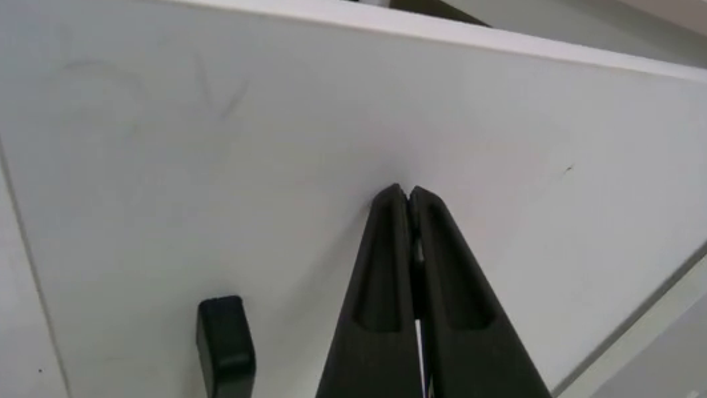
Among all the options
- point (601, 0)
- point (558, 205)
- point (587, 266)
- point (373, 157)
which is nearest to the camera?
point (373, 157)

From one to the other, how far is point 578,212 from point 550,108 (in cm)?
6.2

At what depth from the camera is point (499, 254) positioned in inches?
6.52

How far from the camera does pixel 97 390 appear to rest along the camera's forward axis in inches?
5.02

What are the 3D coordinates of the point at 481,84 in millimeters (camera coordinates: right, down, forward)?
(32, -28, 107)

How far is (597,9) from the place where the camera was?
0.348m

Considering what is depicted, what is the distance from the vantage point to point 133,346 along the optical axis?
0.121 metres

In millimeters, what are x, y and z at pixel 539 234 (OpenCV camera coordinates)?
(72, 14, 165)

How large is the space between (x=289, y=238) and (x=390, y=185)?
3.0cm

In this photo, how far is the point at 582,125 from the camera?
0.432ft

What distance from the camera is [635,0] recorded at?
0.315 metres

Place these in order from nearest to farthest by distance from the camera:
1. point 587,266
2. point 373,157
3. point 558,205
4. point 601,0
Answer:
1. point 373,157
2. point 558,205
3. point 587,266
4. point 601,0

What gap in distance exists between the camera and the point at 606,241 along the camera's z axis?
19.5 cm

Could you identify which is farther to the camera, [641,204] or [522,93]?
[641,204]

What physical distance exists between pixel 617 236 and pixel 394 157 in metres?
0.144

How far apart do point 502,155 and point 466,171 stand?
1.2cm

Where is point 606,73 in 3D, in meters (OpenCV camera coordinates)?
(0.072, -0.036, 0.121)

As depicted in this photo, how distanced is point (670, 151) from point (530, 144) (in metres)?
0.079

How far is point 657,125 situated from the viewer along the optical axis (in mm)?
149

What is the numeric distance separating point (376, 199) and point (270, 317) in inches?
2.00

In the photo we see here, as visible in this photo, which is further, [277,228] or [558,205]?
[558,205]

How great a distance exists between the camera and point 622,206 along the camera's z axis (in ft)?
0.585

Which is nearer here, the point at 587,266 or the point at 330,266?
the point at 330,266
